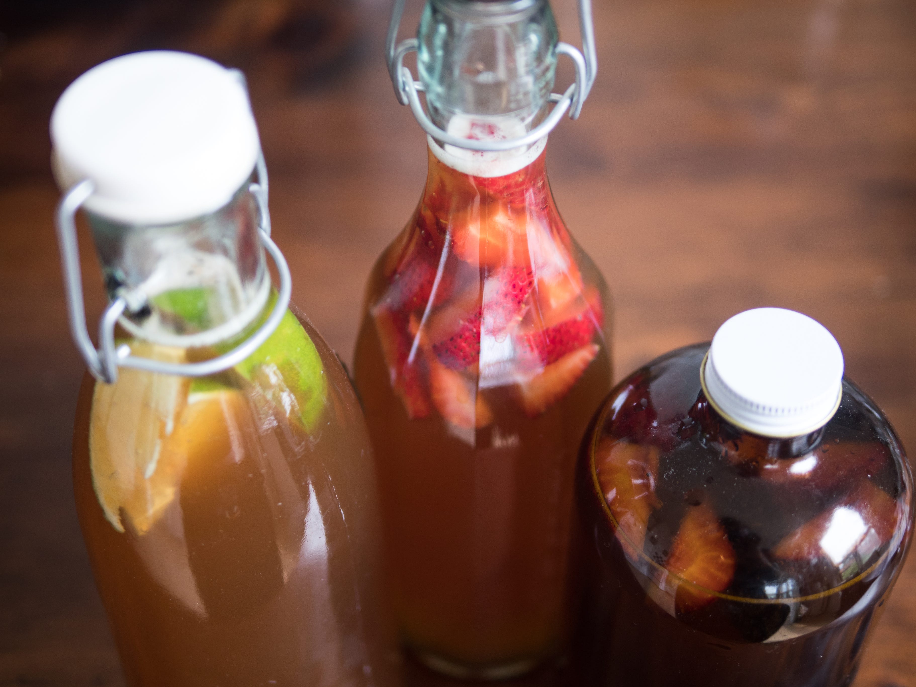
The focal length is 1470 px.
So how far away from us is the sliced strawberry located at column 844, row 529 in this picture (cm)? around 32.0 cm
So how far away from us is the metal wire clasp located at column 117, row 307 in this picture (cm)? around 28.0 cm
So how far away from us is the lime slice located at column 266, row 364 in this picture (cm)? around 31.6 cm
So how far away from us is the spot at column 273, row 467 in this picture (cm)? around 32.4 cm
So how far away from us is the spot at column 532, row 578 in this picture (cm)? around 40.5 cm
